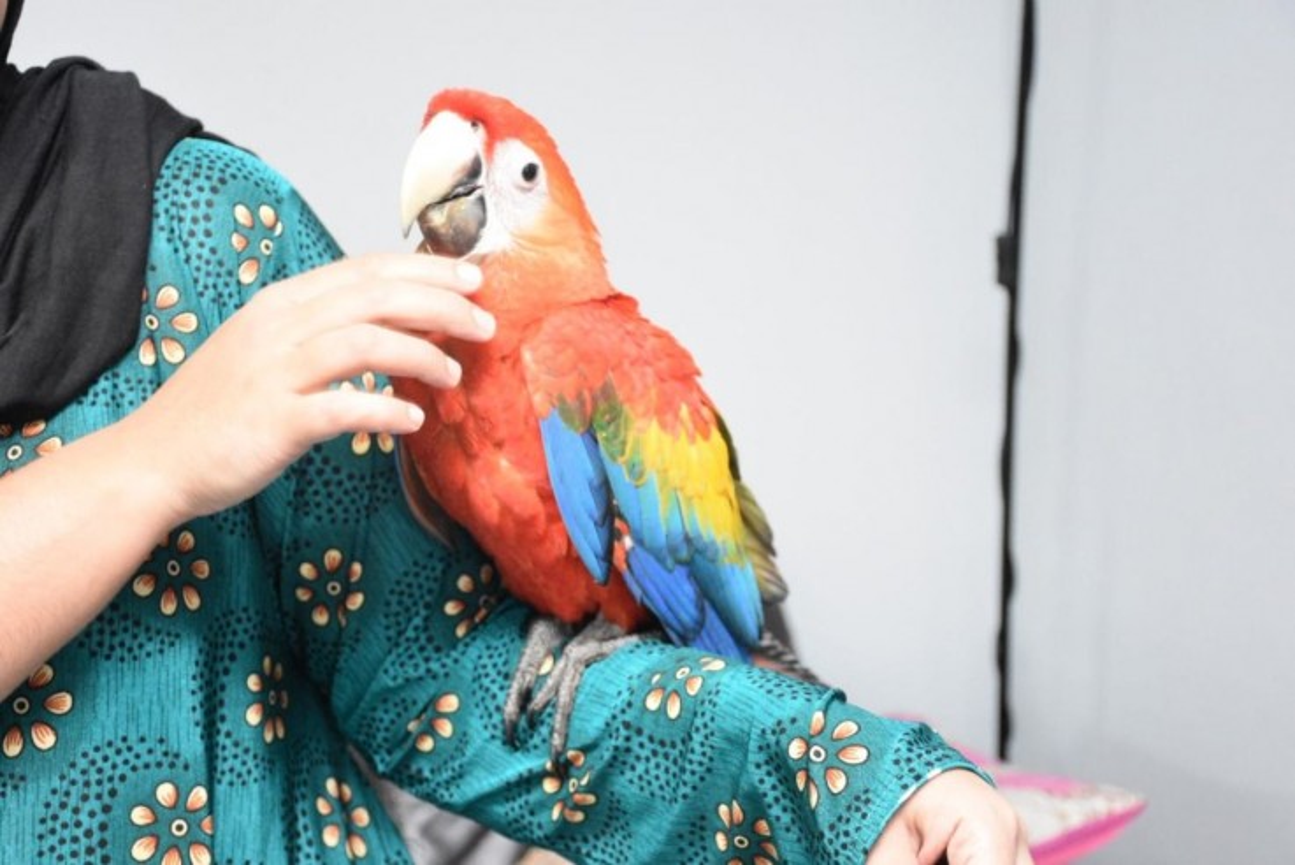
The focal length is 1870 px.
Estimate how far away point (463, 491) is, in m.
0.838
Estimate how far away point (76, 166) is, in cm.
83.0
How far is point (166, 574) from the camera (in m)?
0.802
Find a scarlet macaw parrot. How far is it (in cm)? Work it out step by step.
Pixel: (570, 417)
Opposite edges: (443, 95), (686, 644)
Apparent span = sqrt((686 - 443)**2 + (644 - 95)**2) = 600 px
Real span ~ 27.5 cm
Distance from the camera = focal length * real span / apparent span = 1870 * 27.5 / 600 = 85.7 cm
